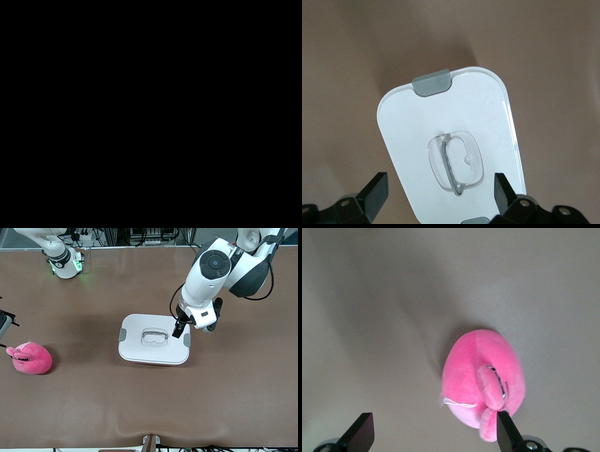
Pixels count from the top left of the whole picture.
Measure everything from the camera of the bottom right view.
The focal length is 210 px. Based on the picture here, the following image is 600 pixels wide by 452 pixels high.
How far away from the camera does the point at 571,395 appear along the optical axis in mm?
461

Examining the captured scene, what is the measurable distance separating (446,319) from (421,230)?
0.197 m

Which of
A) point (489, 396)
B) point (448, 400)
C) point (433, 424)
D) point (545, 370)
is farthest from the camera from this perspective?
point (433, 424)

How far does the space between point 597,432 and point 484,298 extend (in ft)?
1.285

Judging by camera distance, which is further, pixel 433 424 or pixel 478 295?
pixel 433 424

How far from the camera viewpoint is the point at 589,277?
16.61 inches

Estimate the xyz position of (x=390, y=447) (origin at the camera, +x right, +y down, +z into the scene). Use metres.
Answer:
(-0.153, 0.274, 0.527)

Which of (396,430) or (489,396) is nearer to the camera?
(489,396)

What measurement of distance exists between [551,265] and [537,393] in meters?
0.276

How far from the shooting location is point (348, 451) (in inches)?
4.46

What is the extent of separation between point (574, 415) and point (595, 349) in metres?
0.153

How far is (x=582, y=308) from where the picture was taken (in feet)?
1.418

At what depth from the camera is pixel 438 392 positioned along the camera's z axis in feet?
1.617

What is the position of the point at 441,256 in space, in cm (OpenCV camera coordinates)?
(-2.0, -17.9, 44.6)

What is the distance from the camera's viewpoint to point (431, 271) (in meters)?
0.453

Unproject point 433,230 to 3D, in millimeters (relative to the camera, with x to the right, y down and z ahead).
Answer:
(-37, -232, 440)

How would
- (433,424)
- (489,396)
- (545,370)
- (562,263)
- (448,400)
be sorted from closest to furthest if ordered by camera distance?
(489,396)
(448,400)
(562,263)
(545,370)
(433,424)

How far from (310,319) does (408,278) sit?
26.4cm

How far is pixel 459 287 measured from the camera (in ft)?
1.482

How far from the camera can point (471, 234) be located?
43.3 cm

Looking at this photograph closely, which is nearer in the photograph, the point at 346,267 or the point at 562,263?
the point at 562,263

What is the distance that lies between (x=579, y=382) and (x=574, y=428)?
4.32 inches

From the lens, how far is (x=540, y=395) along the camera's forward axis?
46.8 cm
